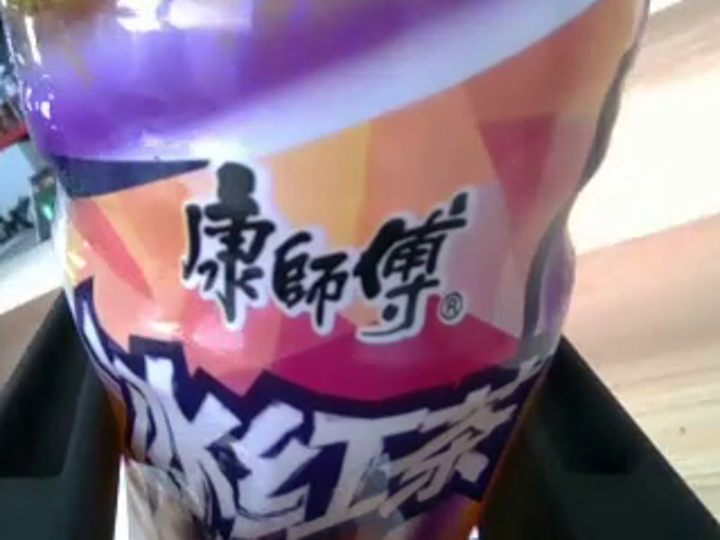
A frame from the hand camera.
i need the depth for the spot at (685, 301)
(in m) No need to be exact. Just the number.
0.38
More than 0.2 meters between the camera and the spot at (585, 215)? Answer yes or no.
yes
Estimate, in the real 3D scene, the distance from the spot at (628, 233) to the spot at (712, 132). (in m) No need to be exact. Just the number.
0.07
